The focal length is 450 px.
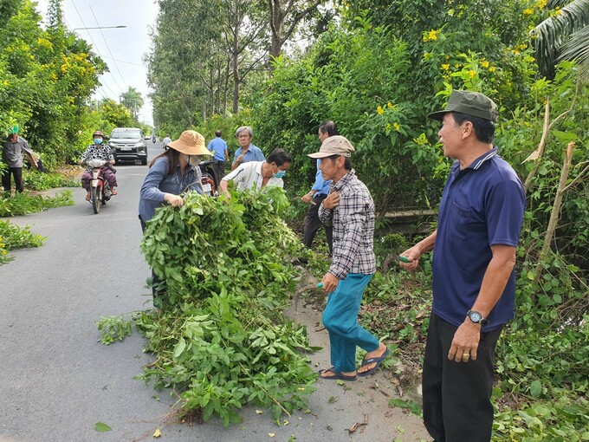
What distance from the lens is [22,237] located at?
7508mm

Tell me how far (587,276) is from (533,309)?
73 cm

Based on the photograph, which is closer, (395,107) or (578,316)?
(578,316)

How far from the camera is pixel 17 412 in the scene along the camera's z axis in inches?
126

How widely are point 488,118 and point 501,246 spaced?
668 millimetres

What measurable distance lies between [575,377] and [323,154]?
263 cm

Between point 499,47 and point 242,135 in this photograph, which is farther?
point 242,135

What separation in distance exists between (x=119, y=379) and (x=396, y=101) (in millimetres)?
4731

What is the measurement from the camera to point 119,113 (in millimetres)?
43188

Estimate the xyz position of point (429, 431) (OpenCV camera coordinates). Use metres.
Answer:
(0.84, 1.31, 2.79)

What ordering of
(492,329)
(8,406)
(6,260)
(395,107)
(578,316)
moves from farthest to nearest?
(6,260), (395,107), (578,316), (8,406), (492,329)

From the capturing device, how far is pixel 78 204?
11.6 metres

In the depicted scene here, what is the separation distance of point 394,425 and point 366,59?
4.83 m

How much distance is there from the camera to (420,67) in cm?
585

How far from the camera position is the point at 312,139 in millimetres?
7832

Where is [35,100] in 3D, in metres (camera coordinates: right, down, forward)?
(-7.78, -3.64, 13.49)

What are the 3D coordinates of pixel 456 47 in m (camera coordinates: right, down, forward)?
(1.93, -2.06, 5.31)

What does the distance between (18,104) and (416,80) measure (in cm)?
976

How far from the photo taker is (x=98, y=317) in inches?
192

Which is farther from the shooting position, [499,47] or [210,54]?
[210,54]

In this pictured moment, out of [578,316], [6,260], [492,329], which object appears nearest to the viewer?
[492,329]

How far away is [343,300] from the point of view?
3469 millimetres

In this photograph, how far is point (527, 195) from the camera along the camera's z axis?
13.9 ft
